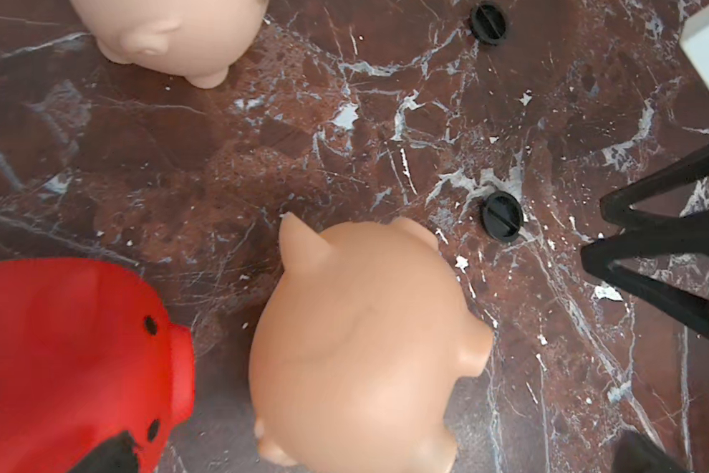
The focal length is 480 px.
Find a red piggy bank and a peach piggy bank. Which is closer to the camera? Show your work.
Red piggy bank: at (9, 363), depth: about 15.5 cm
Peach piggy bank: at (372, 337), depth: about 20.2 cm
Depths: 15.5 < 20.2
Closer to the camera: red piggy bank
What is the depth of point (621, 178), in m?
0.415
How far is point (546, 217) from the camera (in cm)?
37.5
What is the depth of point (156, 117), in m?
0.286
